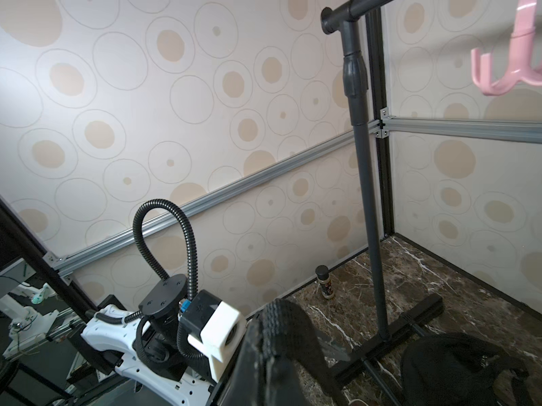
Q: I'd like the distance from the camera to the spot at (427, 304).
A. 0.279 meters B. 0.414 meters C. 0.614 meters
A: C
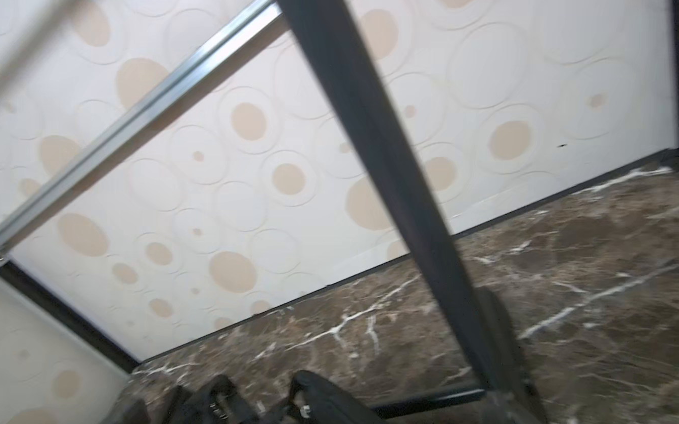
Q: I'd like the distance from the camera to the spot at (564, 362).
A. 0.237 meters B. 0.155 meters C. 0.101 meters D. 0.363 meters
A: D
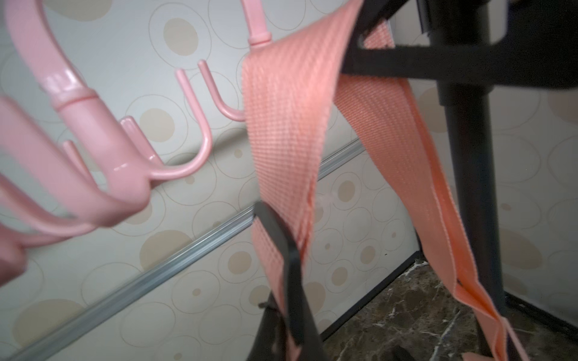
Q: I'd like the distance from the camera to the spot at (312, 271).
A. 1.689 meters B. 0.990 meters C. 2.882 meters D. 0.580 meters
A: D
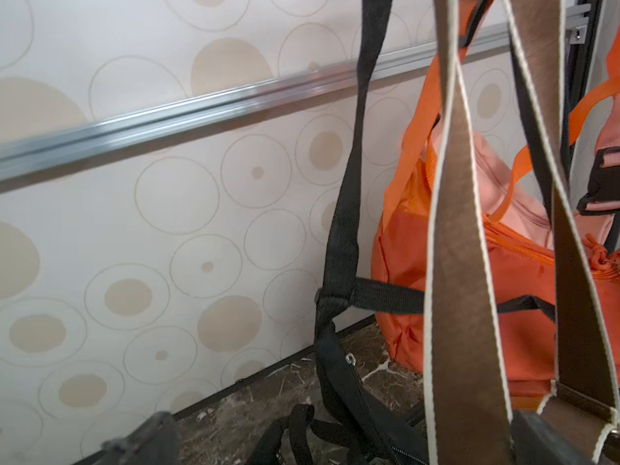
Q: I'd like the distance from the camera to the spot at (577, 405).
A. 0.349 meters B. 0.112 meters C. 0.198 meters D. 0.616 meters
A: C
